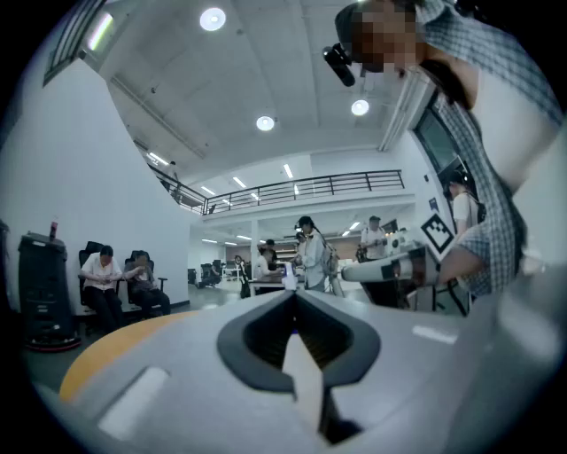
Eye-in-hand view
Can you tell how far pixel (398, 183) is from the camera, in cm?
Approx. 286.4 centimeters
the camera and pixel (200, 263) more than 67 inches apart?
Yes
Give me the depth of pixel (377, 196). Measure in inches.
Approx. 110.7 inches
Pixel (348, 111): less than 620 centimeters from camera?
Yes
